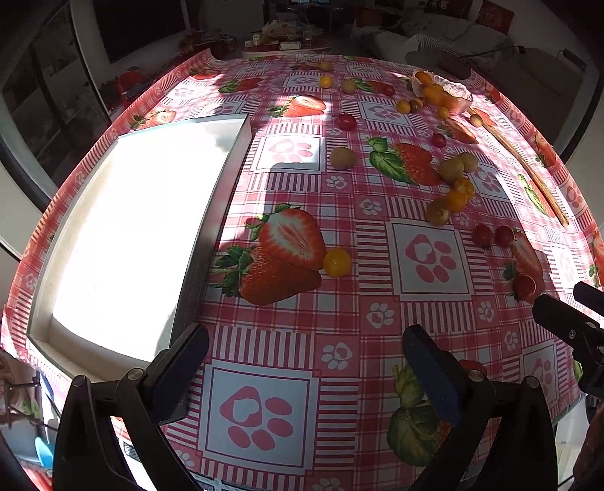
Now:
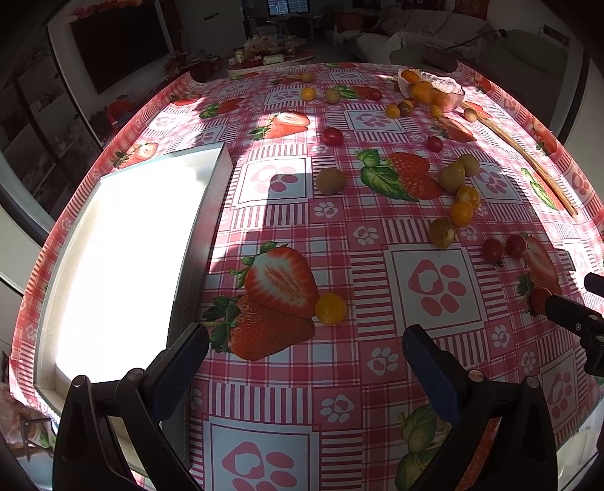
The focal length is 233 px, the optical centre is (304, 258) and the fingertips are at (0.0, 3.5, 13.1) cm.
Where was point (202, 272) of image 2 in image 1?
[219, 225]
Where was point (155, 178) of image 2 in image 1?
[175, 140]
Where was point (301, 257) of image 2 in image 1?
[312, 219]
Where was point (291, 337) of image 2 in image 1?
[299, 286]
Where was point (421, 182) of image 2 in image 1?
[423, 170]
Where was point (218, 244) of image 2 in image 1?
[235, 202]
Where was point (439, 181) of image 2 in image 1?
[439, 172]
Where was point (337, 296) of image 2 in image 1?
[342, 254]
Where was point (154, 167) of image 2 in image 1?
[176, 130]
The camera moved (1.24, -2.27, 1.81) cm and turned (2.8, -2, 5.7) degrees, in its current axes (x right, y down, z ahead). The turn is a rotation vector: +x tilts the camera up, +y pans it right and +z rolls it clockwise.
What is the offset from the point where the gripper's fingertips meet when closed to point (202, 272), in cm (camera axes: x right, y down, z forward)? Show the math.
Match in image 1: (219, 225)
Lens distortion: too large to triangulate
Depth ≈ 16.4 cm
Right of the camera ≈ -7.7 cm
Down from the camera ≈ 1.1 cm
From the fingertips = (right, down, depth) − fingertips = (-7.7, 1.1, 16.4) − (0.0, 3.5, 13.1) = (-7.7, -2.4, 3.3) cm
If I closed now, would that point be between the fingertips? no
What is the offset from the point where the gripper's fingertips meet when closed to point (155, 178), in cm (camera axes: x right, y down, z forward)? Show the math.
Match in image 1: (175, 140)
Lens distortion: large, but it mostly cancels out here
With the camera's turn undone = (175, 140) rotated by (-2.8, 2, -5.7) degrees = (178, 168)
Parallax in x = 178 − 155 = 23 px
Pixels from centre = 178 − 304 = -126 px
Depth = (focal length × move right − pixels from centre × move ahead) ÷ parallax = (233 × 1.24 − (-126) × 1.81) ÷ 23 = (288.92 − (-228.06)) ÷ 23 = 516.98 ÷ 23 = 22.5 cm
Right of the camera ≈ -17.8 cm
Down from the camera ≈ -9.6 cm
From the fingertips = (right, down, depth) − fingertips = (-17.8, -9.6, 22.5) − (0.0, 3.5, 13.1) = (-17.8, -13.1, 9.4) cm
If I closed now, would that point be between the fingertips? no
